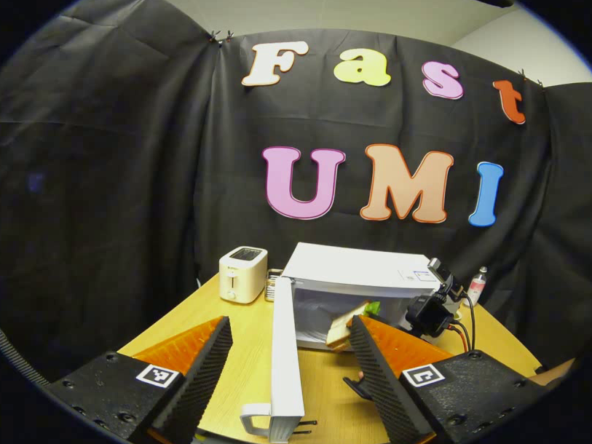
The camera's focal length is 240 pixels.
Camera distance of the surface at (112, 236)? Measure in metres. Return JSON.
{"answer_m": 0.526}

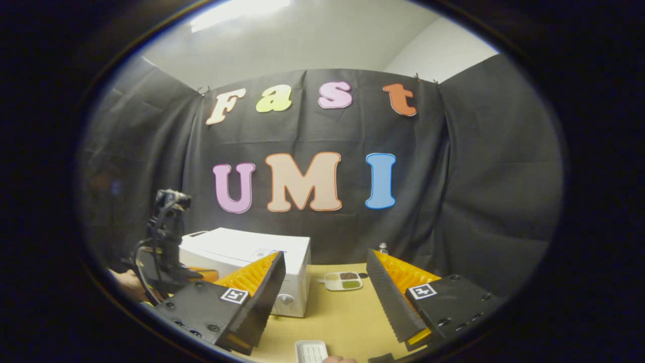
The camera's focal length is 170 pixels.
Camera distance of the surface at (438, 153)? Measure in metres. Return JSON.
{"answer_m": 0.719}

